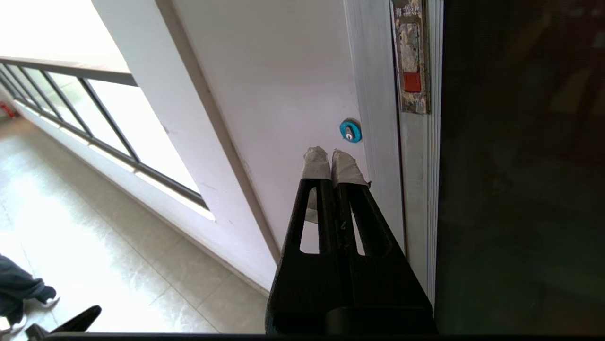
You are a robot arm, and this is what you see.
Tell me which of pixel (184, 252) and pixel (278, 215) sits nearer to the lens.
A: pixel (278, 215) B: pixel (184, 252)
A
How far off is pixel (130, 106) from whoever took this picture?
A: 267cm B: 157cm C: 453cm
B
Report the depth value at pixel (261, 17).
A: 88cm B: 57cm
B
Guess how far pixel (53, 309) is from the lens.
A: 206cm B: 108cm
A
So how far away from us is pixel (427, 141) in this picture?
A: 4cm B: 8cm C: 23cm D: 13cm
C
Tell me the distance from the viewpoint to pixel (225, 274).
A: 1551cm B: 772cm C: 191cm D: 384cm
C
